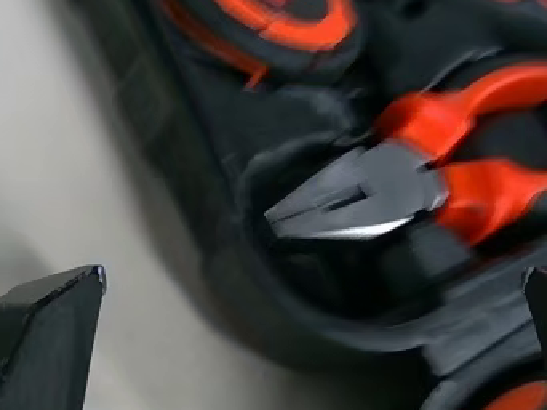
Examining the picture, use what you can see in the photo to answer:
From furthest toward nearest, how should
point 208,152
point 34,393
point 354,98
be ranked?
point 354,98 → point 208,152 → point 34,393

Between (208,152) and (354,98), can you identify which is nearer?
(208,152)

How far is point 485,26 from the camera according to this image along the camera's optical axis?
19.9cm

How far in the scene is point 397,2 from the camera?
18.4 centimetres

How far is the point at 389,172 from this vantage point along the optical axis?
0.15 meters

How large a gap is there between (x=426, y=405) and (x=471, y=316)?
2.3cm

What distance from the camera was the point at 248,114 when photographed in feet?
0.46

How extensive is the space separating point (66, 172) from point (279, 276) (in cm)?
5.6

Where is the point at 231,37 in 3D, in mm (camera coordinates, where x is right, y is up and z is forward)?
(-9, 36, 142)

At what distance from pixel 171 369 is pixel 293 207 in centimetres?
4.3

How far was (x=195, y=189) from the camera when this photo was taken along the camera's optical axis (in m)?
0.13

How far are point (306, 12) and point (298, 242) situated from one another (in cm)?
6.1

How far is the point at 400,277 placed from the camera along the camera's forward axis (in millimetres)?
138

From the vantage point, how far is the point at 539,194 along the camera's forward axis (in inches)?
6.58

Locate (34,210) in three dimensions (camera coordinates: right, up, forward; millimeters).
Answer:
(-51, -1, 134)

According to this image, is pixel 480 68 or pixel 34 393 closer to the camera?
pixel 34 393

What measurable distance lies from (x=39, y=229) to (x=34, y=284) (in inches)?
1.89

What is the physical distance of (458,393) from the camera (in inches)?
5.04

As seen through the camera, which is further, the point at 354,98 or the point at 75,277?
the point at 354,98

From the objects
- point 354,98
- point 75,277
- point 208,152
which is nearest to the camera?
point 75,277

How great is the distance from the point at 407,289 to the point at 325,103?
4.9 cm

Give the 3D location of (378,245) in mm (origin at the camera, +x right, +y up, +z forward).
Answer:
(23, -9, 142)

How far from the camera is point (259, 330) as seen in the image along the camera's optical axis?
129 millimetres
